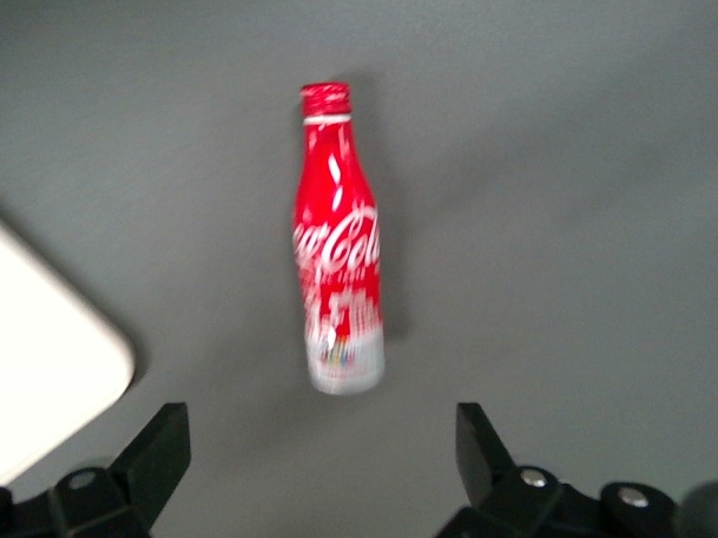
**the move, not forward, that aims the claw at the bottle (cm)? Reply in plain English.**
The gripper is lined up with the bottle once it moves 0.4 cm right and 4.8 cm up.

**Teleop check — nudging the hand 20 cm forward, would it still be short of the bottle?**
No.

